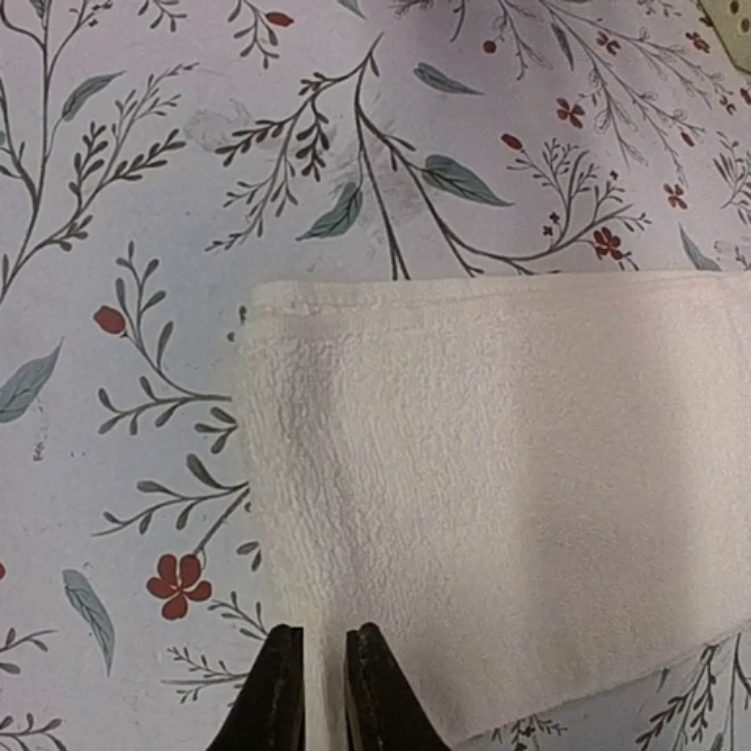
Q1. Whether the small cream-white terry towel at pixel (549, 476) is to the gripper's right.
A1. Yes

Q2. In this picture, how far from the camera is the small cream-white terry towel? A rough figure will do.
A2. Approx. 0.14 m

